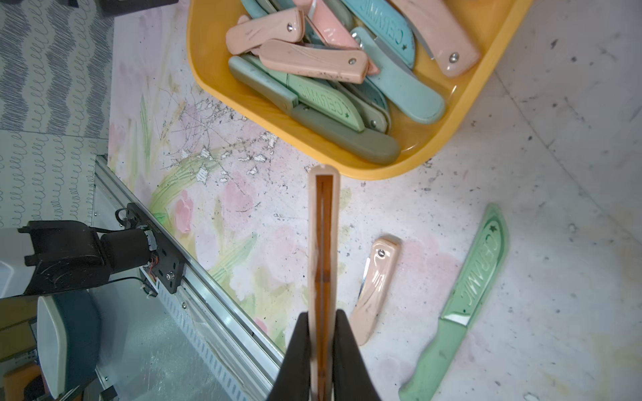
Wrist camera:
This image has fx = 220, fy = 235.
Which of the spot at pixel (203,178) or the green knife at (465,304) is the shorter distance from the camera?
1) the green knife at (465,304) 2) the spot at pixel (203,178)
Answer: 1)
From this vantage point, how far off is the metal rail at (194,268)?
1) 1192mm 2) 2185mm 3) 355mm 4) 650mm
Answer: 3)
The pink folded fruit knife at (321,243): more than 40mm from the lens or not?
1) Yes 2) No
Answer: 1)
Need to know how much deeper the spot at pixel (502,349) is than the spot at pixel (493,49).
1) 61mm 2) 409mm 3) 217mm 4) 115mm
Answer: 1)
